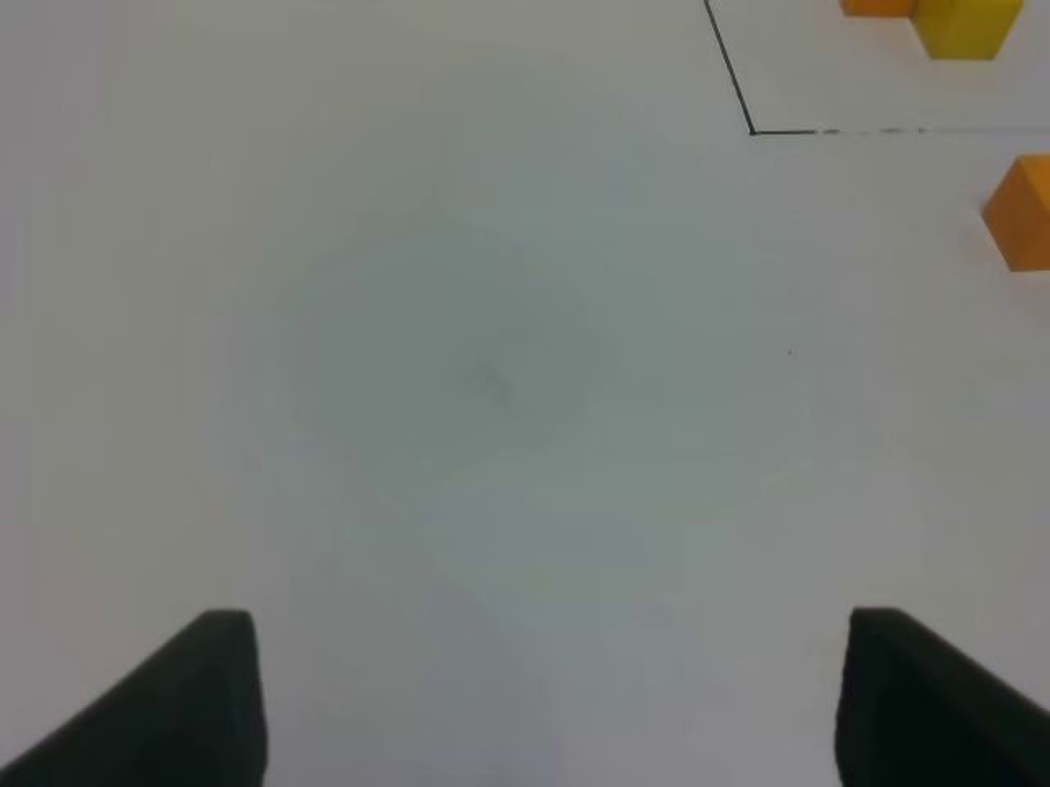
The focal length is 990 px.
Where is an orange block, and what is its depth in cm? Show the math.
Pixel: (1019, 205)
Endpoints: (1016, 159), (1016, 269)
Apparent size = 269 − 159 = 110 px
True size ≈ 5.1 cm
Depth = focal length × true size ÷ apparent size = 990 × 5.1 ÷ 110 = 45.9 cm
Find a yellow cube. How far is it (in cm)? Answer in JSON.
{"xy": [957, 28], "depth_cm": 54.6}
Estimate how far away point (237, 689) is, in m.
0.113
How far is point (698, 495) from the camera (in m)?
0.387
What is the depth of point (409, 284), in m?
0.437
